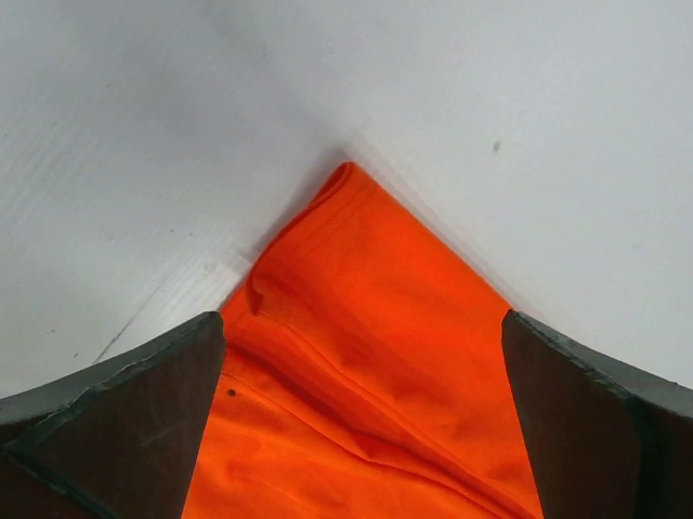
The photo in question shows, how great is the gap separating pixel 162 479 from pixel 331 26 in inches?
7.37

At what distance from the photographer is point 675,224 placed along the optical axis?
309mm

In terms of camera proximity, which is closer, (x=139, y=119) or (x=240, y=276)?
(x=139, y=119)

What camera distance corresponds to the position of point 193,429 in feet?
0.403

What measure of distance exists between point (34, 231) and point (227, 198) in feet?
0.270

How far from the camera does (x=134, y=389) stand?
9.3 cm

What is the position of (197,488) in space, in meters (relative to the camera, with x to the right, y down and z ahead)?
(-0.088, 0.134, 0.273)

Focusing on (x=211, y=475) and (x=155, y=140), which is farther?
(x=211, y=475)

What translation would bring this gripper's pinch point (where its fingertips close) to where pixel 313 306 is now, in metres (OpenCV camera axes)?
(-0.022, 0.004, 0.103)

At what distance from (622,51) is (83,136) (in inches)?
10.87

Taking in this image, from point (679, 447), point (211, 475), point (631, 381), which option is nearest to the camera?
point (679, 447)

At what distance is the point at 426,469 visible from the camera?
31.9 centimetres

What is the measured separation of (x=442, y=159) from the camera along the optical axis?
0.246m

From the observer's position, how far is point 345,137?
0.228 metres

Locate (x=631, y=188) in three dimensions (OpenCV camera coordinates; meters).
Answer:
(0.181, -0.045, 0.289)

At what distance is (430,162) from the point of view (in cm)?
24.5

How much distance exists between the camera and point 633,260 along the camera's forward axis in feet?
1.016

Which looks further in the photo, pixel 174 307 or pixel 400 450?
pixel 400 450

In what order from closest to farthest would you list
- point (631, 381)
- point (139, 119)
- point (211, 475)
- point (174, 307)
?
point (631, 381), point (139, 119), point (174, 307), point (211, 475)

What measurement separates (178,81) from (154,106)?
0.015 m

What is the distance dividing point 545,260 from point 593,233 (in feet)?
0.125

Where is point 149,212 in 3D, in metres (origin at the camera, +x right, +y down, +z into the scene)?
(-0.090, -0.021, 0.216)

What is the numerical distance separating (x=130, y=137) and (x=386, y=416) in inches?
8.31

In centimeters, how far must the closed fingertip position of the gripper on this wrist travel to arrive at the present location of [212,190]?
11.1

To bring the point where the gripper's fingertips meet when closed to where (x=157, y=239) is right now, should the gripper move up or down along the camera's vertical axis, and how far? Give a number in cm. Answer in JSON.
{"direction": "up", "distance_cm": 3.1}

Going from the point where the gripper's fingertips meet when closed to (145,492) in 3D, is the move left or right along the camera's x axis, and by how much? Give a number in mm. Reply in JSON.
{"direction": "left", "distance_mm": 46}

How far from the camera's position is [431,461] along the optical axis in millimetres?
319
